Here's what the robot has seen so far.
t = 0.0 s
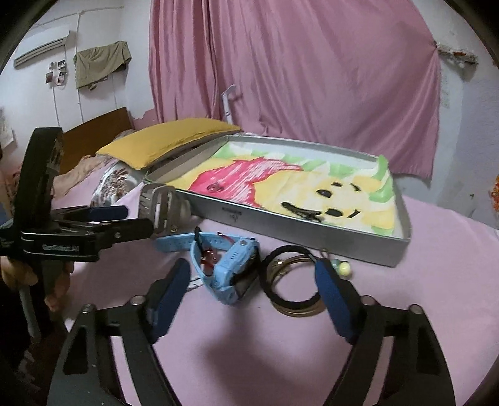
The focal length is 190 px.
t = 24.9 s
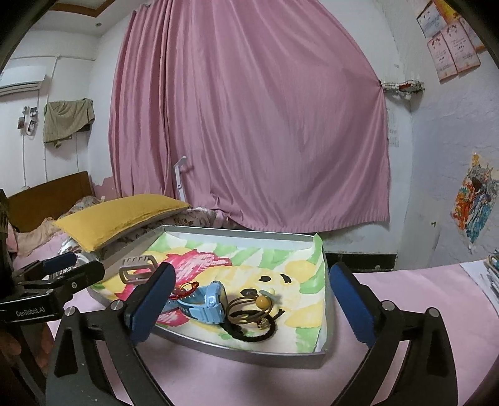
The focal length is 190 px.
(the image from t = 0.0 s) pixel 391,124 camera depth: 877 millimetres
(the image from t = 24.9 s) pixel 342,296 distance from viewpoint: 92 millimetres
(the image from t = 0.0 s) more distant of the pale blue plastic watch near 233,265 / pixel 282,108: pixel 282,108
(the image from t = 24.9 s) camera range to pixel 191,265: 314 millimetres
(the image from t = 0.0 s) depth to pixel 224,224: 222 millimetres
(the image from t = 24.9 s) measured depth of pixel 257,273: 295 millimetres
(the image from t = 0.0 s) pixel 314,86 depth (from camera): 1006 millimetres
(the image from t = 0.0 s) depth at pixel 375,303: 62 millimetres
